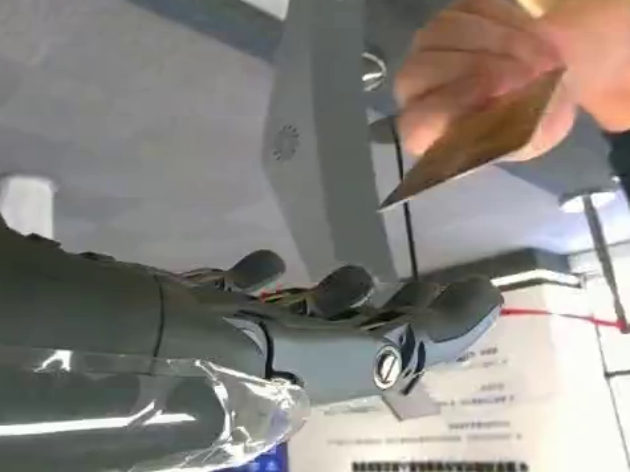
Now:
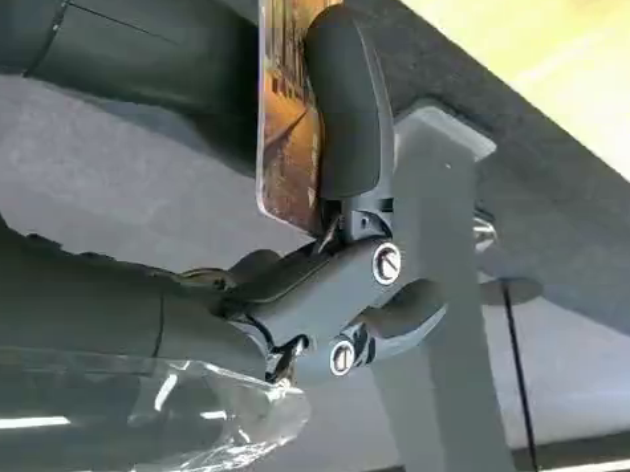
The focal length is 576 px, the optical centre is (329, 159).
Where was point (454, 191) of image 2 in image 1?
[344, 22]
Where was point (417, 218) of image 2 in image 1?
[309, 44]
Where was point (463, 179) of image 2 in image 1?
[354, 12]
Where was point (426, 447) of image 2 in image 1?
[316, 237]
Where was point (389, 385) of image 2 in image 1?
[284, 192]
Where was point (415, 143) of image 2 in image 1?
out of view
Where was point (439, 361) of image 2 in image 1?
[328, 168]
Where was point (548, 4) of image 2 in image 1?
out of view
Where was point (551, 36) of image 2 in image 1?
out of view
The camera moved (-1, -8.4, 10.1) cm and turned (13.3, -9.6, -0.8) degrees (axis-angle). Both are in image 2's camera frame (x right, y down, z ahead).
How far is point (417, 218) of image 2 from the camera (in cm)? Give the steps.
Match in image 1: (309, 44)
Lens distortion: small
Without the rotation = (309, 44) rotated by (-13.3, 9.6, 0.8) degrees = (407, 180)
Shift in y = 180 − 218 = -38 px
Pixels from centre = 180 − 159 = 21 px
Depth = (focal length × move down − pixels from centre × move ahead) ÷ shift = (576 × (-8.4) − 21 × 10.1) ÷ (-38) = (-4838.4 − 212.1) ÷ (-38) = -5050.5 ÷ (-38) = 132.9 cm
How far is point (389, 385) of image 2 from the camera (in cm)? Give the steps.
Match in image 1: (284, 192)
Lens distortion: small
Without the rotation = (284, 192) rotated by (-13.3, 9.6, 0.8) degrees = (380, 331)
Shift in y = 331 − 385 = -54 px
Pixels from centre = 331 − 159 = 172 px
Depth = (focal length × move down − pixels from centre × move ahead) ÷ shift = (576 × (-8.4) − 172 × 10.1) ÷ (-54) = (-4838.4 − 1737.2) ÷ (-54) = -6575.6 ÷ (-54) = 121.8 cm
